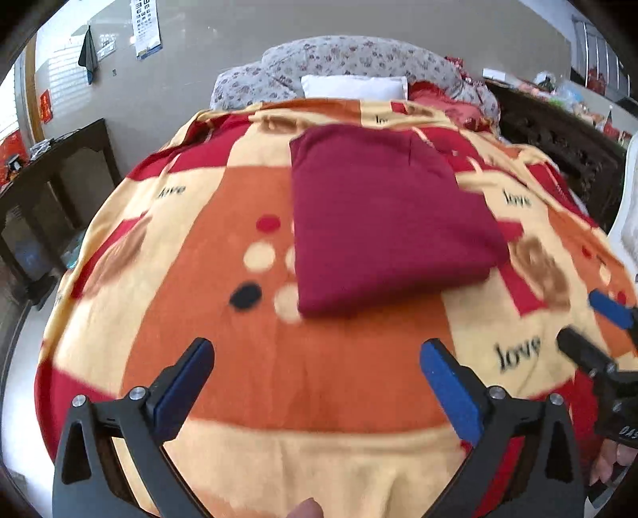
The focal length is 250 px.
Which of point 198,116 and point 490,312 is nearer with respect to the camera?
point 490,312

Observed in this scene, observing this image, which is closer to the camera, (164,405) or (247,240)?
(164,405)

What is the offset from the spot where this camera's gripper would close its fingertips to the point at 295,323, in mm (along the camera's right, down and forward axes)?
(-16, 8, 54)

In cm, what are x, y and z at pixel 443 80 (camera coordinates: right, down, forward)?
(54.7, -81.6, 72.6)

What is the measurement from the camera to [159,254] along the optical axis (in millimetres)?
225

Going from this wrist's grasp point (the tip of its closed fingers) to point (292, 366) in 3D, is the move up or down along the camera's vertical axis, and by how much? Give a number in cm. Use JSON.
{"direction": "down", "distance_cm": 3.4}

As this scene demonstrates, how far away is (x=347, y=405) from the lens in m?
0.141

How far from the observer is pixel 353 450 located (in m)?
0.118

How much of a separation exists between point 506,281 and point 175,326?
313 mm

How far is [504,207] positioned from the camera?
0.264 m

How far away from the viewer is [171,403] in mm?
63

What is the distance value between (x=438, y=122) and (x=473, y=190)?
336mm

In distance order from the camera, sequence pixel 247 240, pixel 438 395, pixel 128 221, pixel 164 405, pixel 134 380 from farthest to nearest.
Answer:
1. pixel 128 221
2. pixel 247 240
3. pixel 134 380
4. pixel 438 395
5. pixel 164 405

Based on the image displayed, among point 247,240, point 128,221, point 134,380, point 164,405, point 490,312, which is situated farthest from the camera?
point 128,221

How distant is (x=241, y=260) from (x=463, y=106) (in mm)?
1061

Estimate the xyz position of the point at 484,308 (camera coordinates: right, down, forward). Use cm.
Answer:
(14.9, 3.6, 18.0)

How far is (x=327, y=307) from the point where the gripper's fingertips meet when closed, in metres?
0.046

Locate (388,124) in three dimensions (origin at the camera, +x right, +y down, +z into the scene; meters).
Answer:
(0.167, -0.339, 0.489)

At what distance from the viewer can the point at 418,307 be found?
18.9 centimetres

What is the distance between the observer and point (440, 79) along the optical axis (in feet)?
2.379

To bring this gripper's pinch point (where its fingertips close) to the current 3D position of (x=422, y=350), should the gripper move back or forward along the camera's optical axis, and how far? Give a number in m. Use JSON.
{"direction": "back", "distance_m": 0.027}

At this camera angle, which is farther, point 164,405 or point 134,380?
point 134,380

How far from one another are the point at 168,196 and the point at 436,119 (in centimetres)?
62.3

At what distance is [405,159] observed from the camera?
0.907 ft

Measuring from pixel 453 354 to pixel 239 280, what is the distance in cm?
19.1

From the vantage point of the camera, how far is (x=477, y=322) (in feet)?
0.566

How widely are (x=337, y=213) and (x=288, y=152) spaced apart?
19.6 centimetres
